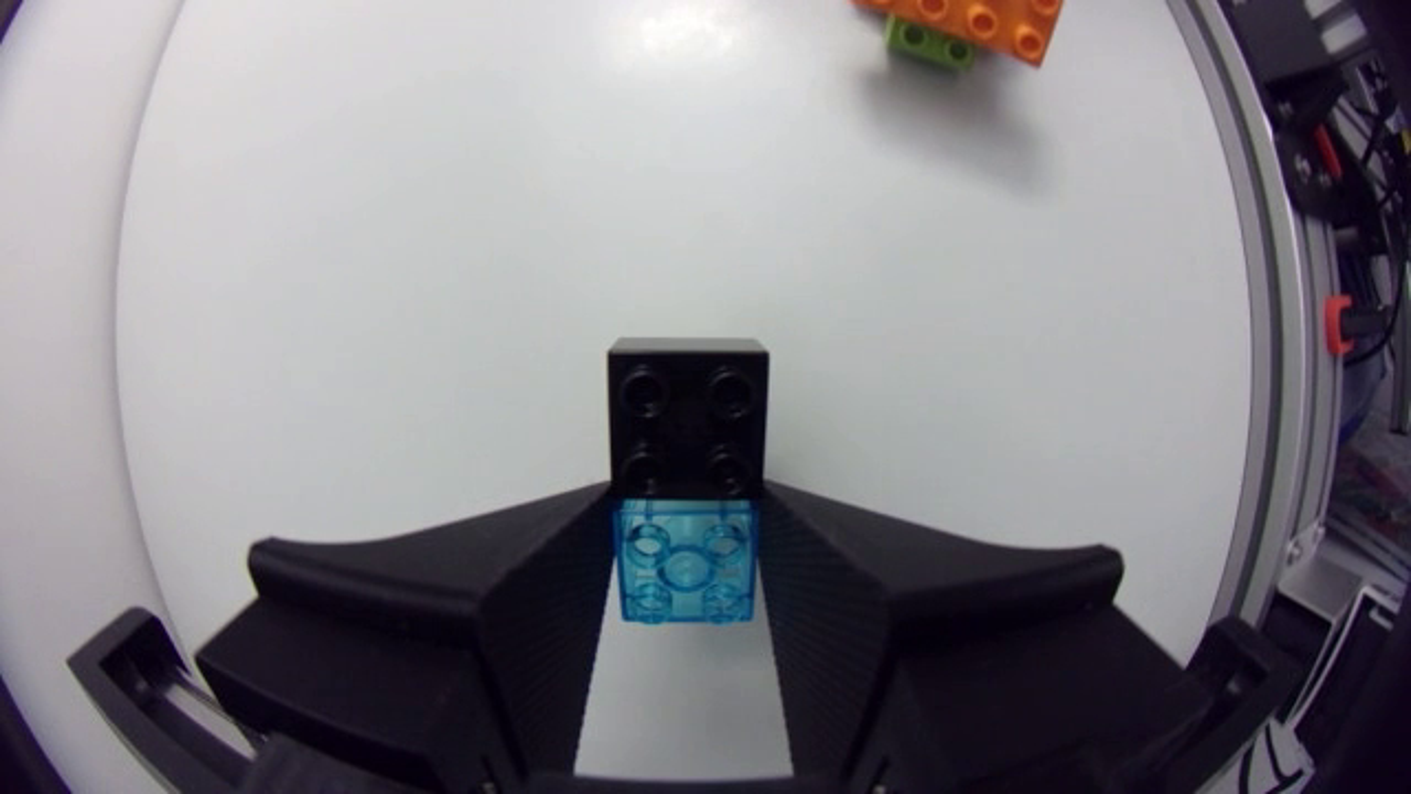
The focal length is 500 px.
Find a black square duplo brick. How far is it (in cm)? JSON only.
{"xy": [688, 384], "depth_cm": 10.5}
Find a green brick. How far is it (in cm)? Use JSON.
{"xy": [913, 40], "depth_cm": 12.6}
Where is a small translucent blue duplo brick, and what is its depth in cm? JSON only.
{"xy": [684, 539], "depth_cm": 10.3}
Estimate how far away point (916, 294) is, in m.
0.15
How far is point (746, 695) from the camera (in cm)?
16.3
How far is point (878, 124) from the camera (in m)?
0.15
